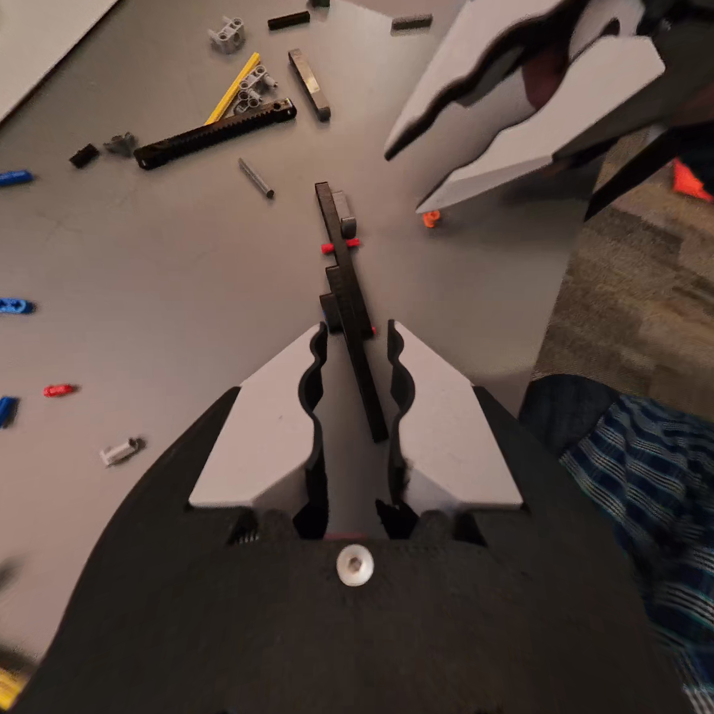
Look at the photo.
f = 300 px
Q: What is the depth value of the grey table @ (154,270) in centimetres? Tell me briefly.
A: About 17.1 cm from the camera.
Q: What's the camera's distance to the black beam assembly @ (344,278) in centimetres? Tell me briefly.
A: That's 17.3 cm.
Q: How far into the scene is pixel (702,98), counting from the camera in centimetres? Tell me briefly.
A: Its depth is about 13.8 cm.
